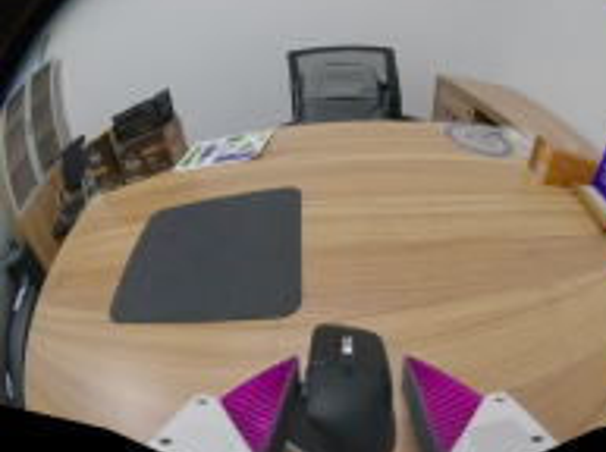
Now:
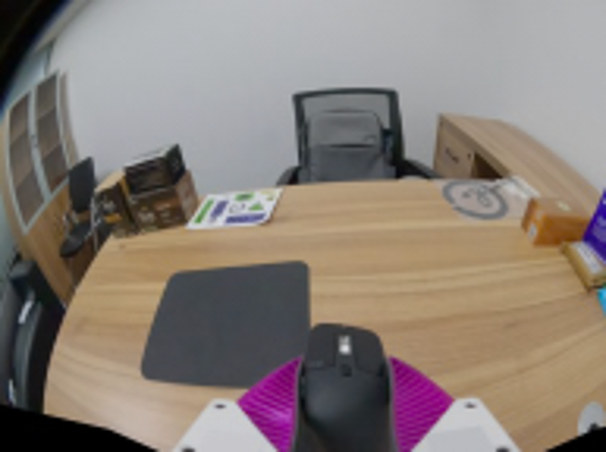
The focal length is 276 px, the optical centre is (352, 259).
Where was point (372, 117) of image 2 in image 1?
[368, 71]
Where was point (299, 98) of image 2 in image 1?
[293, 56]
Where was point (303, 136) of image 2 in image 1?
[296, 90]
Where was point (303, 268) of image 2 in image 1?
[294, 193]
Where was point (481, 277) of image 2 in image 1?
[493, 205]
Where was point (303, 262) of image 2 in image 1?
[294, 187]
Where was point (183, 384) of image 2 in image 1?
[152, 323]
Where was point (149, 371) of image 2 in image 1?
[118, 314]
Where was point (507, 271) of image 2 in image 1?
[519, 202]
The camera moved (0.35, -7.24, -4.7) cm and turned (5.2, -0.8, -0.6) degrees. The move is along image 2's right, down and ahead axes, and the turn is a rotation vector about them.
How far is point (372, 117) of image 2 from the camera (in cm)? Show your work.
Same point in image 1: (368, 71)
Lens distortion: too large to triangulate
Estimated depth ≈ 89.5 cm
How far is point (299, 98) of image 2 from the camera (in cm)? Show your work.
Same point in image 1: (293, 56)
Lens distortion: too large to triangulate
Estimated depth ≈ 93.8 cm
